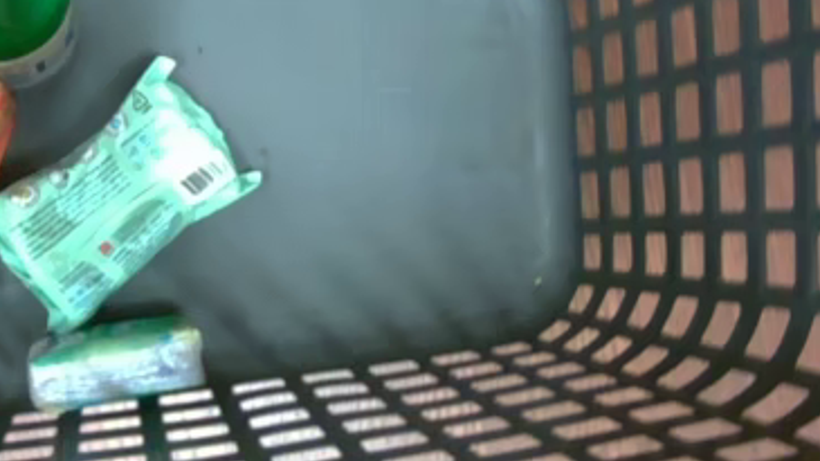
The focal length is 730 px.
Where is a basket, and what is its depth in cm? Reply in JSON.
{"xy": [603, 291], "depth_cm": 40.0}
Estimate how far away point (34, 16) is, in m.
0.28
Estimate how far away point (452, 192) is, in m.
0.41
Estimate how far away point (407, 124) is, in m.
0.40
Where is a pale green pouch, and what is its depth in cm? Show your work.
Pixel: (84, 221)
Opposite edges: (14, 272), (209, 120)
Size in the image = √((209 - 14)² + (272 - 120)²) = 247 px
Physical size ≈ 11.7 cm
Distance = focal length · physical size / size in the image = 730 · 11.7 / 247 = 34.6 cm
